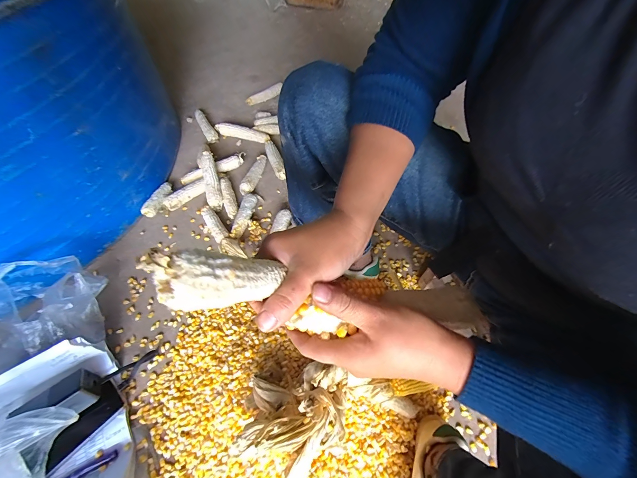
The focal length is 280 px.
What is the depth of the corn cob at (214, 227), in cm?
73.7
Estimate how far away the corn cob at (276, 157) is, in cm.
86.9
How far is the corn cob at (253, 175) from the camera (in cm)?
82.8
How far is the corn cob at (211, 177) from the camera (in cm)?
78.3
